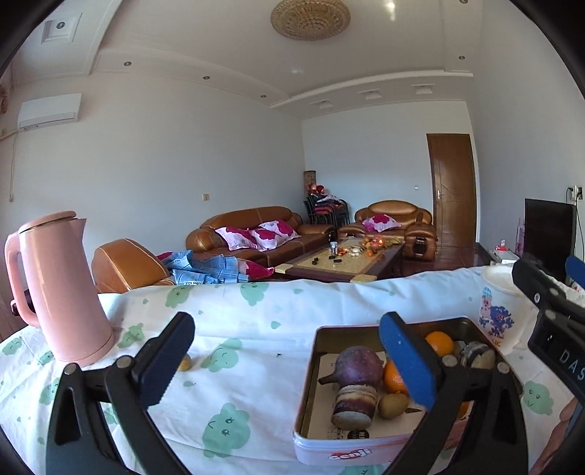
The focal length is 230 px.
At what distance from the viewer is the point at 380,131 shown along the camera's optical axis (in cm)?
363.5

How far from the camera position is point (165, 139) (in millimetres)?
2233

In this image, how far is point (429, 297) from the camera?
10.92 inches

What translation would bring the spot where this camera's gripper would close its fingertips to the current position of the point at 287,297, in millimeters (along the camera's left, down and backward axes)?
(-2, 34, -189)

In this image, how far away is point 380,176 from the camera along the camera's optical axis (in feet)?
12.630

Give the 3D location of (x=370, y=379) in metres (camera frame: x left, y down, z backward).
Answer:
(-0.076, 0.117, -0.166)

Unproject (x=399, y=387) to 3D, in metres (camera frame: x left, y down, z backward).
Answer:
(-0.106, 0.128, -0.160)

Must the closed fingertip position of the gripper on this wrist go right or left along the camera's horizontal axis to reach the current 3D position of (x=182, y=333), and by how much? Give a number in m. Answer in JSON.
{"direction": "left", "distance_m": 0.048}

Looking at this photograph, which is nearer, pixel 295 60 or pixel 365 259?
pixel 365 259

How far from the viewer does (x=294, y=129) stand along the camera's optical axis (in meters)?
4.307

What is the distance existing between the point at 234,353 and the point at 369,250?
180.4 cm

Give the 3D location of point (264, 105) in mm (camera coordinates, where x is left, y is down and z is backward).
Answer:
(407, -2722, -3570)

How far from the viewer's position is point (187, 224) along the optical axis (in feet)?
8.579

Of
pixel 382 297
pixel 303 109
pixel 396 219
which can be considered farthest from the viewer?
pixel 303 109

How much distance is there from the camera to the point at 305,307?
1.004 ft

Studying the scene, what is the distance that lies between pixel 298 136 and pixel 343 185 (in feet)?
4.886

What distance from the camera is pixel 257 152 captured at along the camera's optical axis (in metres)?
3.527

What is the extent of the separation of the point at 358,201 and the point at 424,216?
138.2 cm

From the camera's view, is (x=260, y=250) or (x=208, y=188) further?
(x=208, y=188)

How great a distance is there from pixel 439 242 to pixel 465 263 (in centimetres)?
101.5

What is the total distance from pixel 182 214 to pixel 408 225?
3.294 meters

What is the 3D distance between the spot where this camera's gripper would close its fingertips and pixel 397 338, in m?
0.068

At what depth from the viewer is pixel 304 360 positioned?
0.255m

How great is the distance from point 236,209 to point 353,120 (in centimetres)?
300.1

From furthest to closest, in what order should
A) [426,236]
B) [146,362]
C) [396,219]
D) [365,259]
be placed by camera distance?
[396,219] → [426,236] → [365,259] → [146,362]

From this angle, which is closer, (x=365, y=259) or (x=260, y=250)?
(x=365, y=259)

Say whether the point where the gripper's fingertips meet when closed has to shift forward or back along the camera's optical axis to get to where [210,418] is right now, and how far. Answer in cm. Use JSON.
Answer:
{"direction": "forward", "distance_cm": 3.5}
